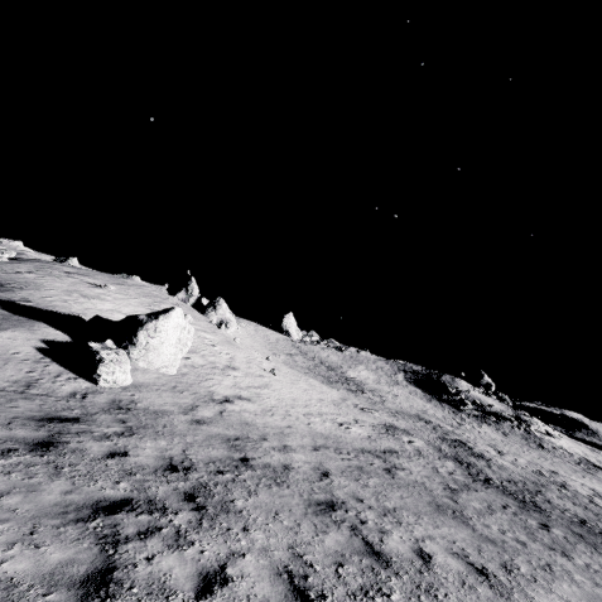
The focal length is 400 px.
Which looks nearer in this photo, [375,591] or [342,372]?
[375,591]

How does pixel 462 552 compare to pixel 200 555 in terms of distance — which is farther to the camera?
pixel 462 552

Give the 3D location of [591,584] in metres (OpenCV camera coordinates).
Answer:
(5.94, 5.79, 8.01)

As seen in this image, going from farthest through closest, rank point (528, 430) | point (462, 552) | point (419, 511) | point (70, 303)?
point (528, 430), point (70, 303), point (419, 511), point (462, 552)

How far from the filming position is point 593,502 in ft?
59.9

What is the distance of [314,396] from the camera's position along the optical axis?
22.5m

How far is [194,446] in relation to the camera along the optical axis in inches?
392

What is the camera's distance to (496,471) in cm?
1918

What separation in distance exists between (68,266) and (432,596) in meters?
27.1

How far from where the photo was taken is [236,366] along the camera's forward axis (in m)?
21.8

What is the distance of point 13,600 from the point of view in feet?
12.2

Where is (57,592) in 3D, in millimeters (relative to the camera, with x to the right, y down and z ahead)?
(-2097, 2546, 3942)

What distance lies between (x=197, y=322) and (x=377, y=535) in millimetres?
21244

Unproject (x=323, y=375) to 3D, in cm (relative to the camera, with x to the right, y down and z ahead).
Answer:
(243, 720, 3953)

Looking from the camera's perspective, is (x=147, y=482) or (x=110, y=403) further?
(x=110, y=403)

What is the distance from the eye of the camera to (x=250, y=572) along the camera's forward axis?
5123mm

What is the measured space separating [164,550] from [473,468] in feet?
54.6

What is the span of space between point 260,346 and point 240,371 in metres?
21.6

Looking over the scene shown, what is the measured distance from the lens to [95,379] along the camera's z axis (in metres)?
12.4

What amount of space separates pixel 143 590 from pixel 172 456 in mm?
4721

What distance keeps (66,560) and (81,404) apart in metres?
7.05

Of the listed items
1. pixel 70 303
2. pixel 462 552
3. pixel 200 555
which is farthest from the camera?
pixel 70 303

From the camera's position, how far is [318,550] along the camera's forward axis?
20.2 feet
